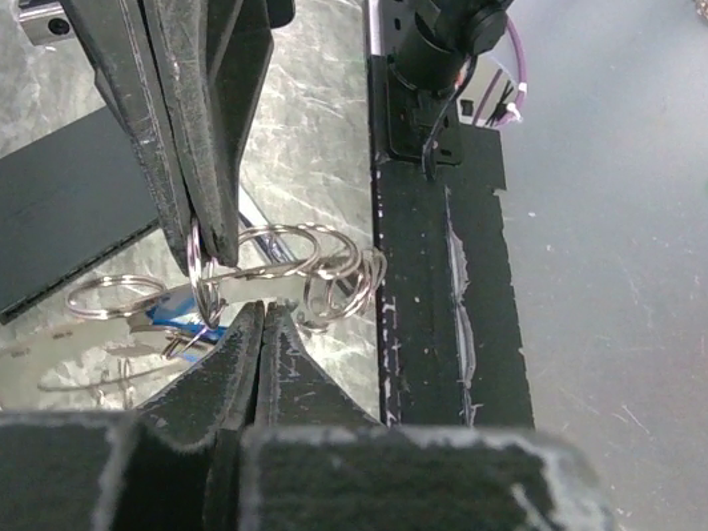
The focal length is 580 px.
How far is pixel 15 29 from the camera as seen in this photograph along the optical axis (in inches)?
17.63

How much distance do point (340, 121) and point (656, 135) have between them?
1.137 feet

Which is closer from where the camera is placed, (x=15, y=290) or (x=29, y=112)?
(x=15, y=290)

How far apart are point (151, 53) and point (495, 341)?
0.404 meters

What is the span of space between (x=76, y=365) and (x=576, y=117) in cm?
51.8

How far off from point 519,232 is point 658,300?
0.455ft

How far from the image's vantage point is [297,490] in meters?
0.032

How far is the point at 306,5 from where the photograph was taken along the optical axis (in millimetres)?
557

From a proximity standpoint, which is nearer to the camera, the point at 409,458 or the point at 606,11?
the point at 409,458

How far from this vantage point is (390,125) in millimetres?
515

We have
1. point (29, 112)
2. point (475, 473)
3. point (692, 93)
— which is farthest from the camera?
point (692, 93)

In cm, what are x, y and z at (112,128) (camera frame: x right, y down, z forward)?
(-18.3, -10.4, 41.4)

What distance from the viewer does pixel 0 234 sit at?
1.183ft

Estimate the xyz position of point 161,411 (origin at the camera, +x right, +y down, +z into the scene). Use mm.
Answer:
(-27, 20, 78)

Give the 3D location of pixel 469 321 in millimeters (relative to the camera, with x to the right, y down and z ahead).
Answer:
(89, 44, 468)

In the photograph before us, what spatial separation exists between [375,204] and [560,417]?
220 millimetres

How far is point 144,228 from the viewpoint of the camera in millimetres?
405

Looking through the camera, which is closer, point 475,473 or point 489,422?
point 475,473

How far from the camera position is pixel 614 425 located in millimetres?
473

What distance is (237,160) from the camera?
0.437 ft

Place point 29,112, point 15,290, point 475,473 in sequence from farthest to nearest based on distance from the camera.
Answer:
point 29,112 → point 15,290 → point 475,473

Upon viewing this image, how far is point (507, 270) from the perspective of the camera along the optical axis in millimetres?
500

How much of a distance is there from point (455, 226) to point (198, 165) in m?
0.406
